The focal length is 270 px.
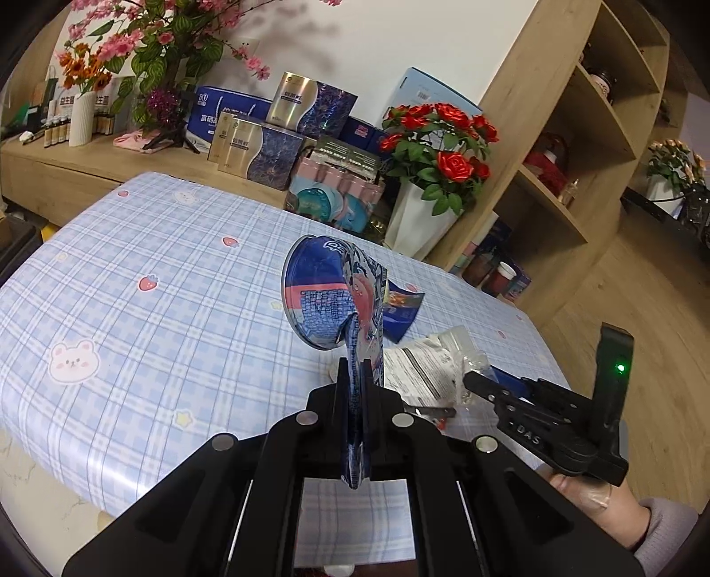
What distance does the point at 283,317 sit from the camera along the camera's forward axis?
1.110ft

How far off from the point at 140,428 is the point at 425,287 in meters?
0.559

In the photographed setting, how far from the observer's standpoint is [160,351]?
22.2 centimetres

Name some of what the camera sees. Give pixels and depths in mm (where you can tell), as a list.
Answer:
- blue snack wrapper (329,302): 132 mm
- wooden sideboard (88,160)

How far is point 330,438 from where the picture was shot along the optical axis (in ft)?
0.246

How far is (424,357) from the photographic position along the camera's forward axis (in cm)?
34.4

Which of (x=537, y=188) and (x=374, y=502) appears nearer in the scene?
(x=374, y=502)

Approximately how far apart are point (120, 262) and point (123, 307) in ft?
0.275

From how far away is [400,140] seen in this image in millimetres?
568

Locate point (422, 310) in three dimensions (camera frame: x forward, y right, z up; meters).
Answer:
(0.505, 0.132, -0.029)

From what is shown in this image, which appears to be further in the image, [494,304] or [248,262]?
[494,304]

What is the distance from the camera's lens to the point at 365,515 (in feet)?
0.627

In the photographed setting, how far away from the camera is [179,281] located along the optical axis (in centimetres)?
29.7

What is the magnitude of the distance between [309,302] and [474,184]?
22.93 inches

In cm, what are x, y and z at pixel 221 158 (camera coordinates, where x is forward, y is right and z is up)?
(64.8, -37.8, 39.2)

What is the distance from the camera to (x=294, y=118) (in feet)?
2.032

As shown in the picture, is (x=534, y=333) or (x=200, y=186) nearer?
(x=200, y=186)

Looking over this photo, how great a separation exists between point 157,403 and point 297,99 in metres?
0.734
